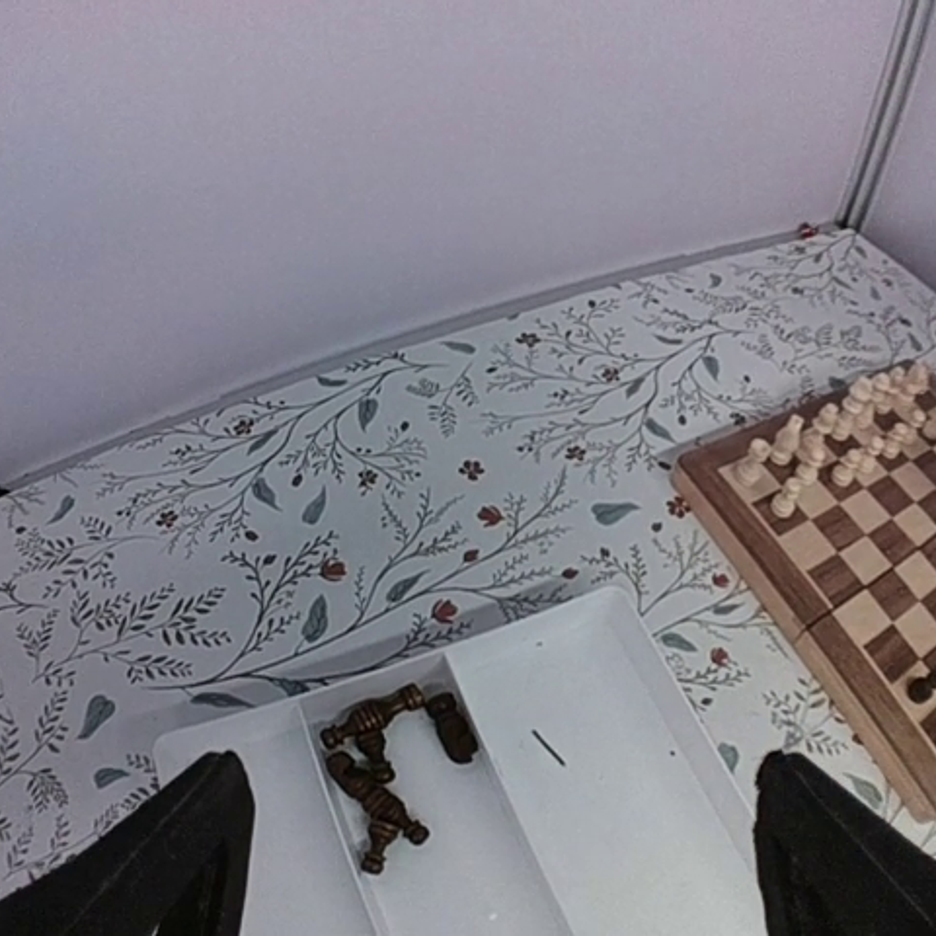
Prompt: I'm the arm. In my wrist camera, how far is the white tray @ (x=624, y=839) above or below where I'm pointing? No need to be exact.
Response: down: 215 millimetres

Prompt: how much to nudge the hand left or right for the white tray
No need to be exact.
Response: right: 63 millimetres

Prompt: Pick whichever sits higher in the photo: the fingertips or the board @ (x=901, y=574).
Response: the board @ (x=901, y=574)

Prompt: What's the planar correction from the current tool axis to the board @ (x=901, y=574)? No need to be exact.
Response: right: 260 millimetres, down: 142 millimetres

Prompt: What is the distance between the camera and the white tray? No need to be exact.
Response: 296 millimetres

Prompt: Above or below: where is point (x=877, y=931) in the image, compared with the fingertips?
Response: below

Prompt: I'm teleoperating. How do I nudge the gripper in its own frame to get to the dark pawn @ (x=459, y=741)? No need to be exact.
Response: left: 22 millimetres, down: 180 millimetres, forward: 163 millimetres

